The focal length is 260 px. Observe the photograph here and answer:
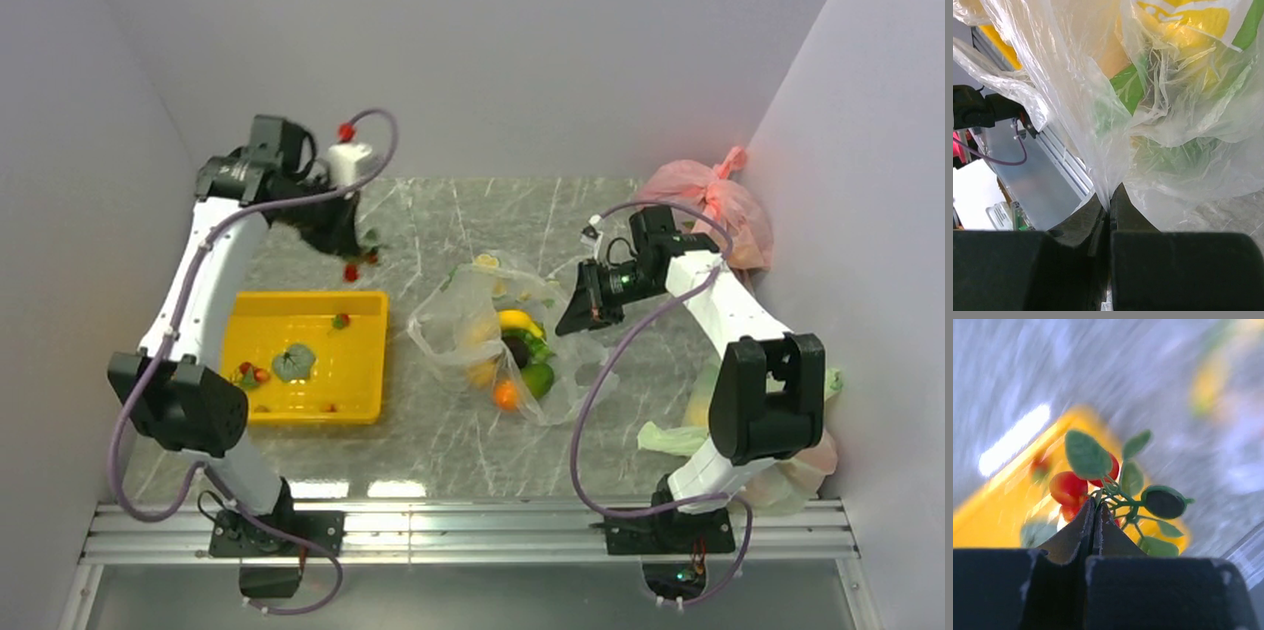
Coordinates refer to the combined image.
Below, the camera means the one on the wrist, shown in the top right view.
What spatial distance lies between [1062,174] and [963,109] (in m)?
0.231

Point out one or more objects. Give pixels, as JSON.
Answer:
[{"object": "film", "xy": [1110, 162]}]

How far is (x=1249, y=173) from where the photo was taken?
22.8 cm

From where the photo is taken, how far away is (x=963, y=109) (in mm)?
509

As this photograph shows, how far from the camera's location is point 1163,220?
33.9 cm

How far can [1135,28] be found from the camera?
207mm

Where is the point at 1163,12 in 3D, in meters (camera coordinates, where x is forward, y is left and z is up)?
(0.201, -0.045, 0.115)

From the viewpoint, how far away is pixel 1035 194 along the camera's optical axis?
2.511ft

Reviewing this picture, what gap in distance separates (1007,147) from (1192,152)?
2.303 feet

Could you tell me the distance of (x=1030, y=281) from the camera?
31mm

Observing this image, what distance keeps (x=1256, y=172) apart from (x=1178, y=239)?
0.228m

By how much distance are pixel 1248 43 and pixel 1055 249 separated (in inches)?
8.01

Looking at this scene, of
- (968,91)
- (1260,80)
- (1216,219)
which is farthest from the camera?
(968,91)

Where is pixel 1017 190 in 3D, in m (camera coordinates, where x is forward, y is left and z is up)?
(0.914, 0.320, -0.122)

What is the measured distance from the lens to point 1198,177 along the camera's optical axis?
26.2cm

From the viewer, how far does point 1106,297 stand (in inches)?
3.29

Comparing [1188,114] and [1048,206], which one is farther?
[1048,206]

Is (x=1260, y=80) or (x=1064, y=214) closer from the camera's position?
(x=1260, y=80)
